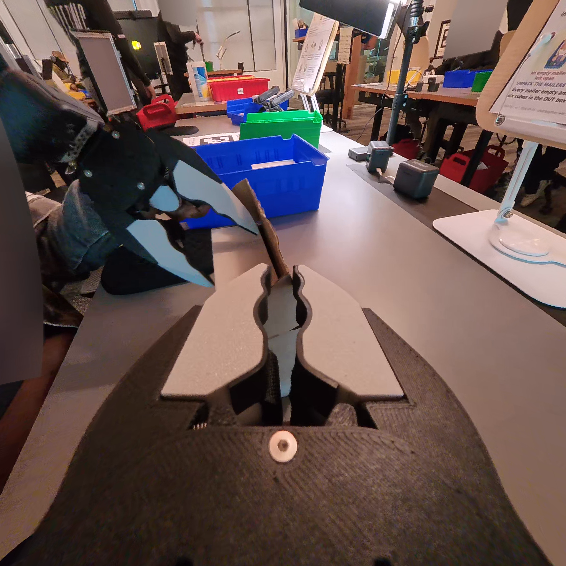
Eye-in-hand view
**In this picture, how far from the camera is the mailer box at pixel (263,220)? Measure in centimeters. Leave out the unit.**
21.0

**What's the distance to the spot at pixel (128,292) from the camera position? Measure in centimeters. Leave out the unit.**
34.2

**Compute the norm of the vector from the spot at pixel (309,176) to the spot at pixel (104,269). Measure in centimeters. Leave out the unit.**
37.8

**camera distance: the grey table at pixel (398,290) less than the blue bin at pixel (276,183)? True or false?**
true

